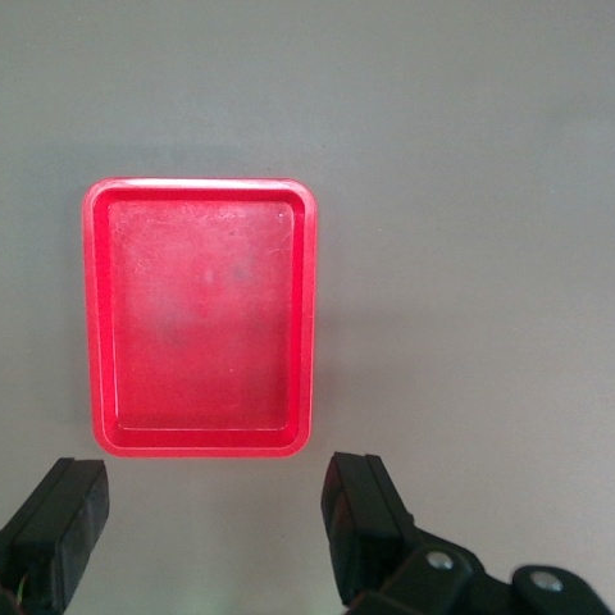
Query: Looking at the red tray, how wide is it?
Result: 26.3 cm
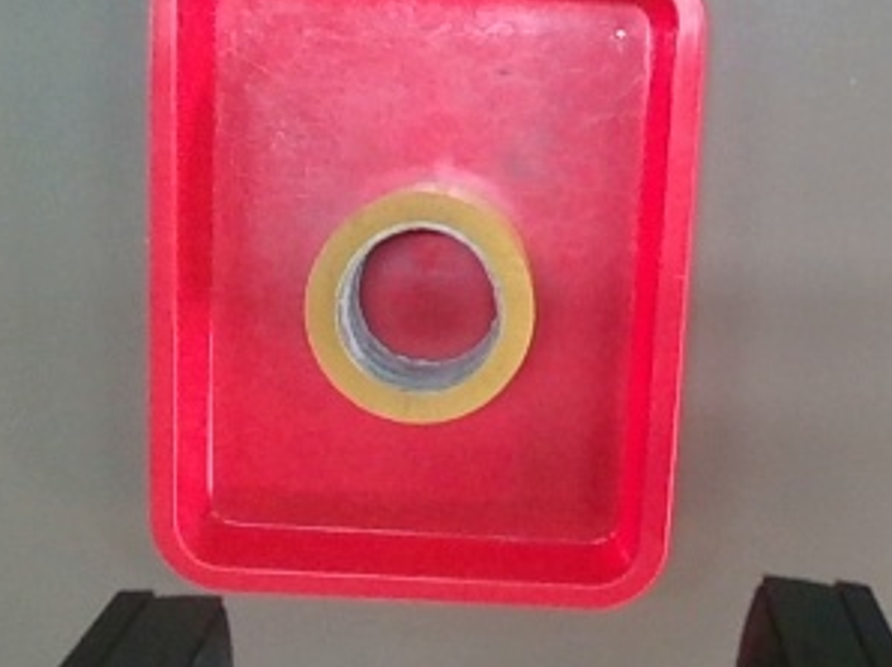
Query: Looking at the tape seen at (x=396, y=387), how wide is it?
Result: 10.7 cm
